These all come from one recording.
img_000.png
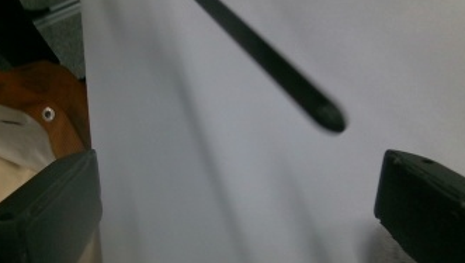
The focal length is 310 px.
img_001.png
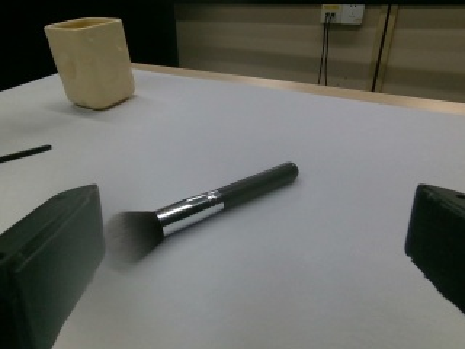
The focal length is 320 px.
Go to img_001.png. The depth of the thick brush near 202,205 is two hundred thirty-six millimetres.
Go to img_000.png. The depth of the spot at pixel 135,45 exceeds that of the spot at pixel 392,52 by thirty-five millimetres.
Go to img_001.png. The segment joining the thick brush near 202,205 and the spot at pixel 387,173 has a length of one hundred sixty-eight millimetres.
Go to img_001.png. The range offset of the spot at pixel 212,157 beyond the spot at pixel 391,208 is seventy-five millimetres.
